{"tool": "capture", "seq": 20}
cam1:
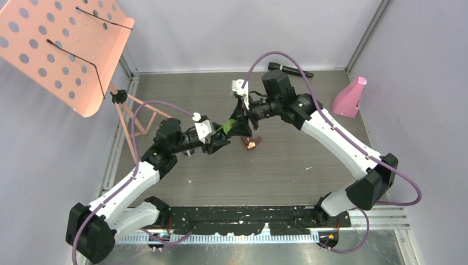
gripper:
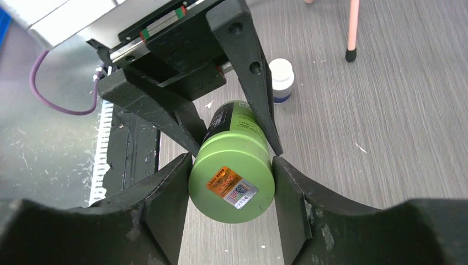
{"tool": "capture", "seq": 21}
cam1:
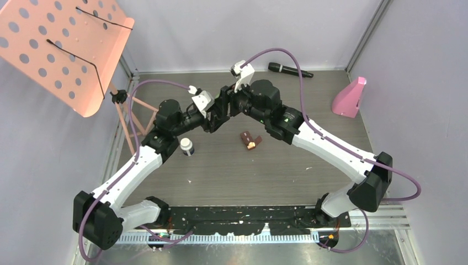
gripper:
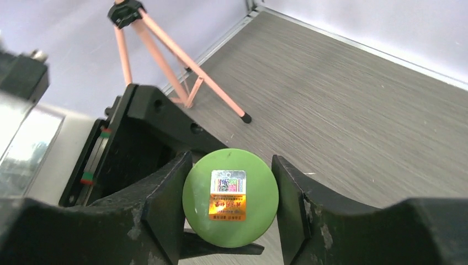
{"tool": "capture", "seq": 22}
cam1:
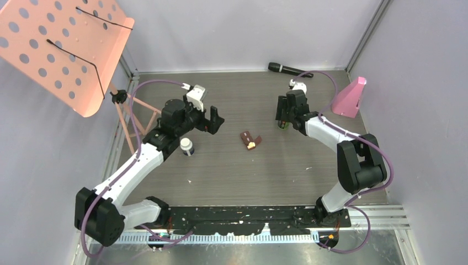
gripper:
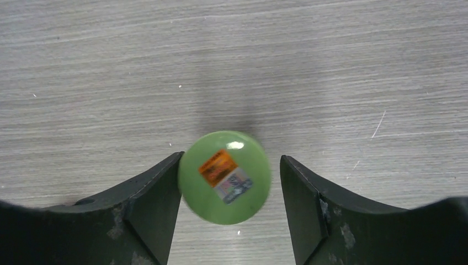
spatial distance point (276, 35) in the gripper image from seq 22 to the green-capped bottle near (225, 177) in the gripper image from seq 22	16.1 centimetres.
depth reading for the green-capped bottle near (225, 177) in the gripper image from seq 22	12.7 centimetres.
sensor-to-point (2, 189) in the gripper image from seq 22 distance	24.8 centimetres.
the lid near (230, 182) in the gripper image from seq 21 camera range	12.1 centimetres.
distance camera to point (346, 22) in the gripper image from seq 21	58.5 centimetres.
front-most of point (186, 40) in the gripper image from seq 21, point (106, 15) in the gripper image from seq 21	Point (106, 15) in the gripper image from seq 21.
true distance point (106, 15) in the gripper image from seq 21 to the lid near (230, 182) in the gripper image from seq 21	58.5 centimetres.
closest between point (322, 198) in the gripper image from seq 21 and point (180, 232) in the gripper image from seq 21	Point (322, 198) in the gripper image from seq 21.
